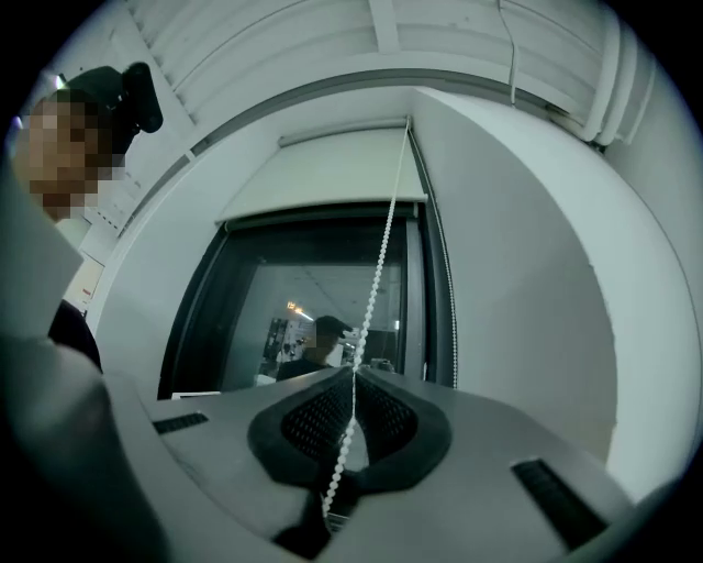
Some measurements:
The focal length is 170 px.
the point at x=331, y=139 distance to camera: 0.684 meters
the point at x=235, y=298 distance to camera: 0.437 meters
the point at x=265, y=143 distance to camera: 0.673 meters
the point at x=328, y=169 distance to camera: 0.513 meters
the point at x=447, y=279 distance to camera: 0.283 meters
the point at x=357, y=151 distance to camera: 0.557 meters
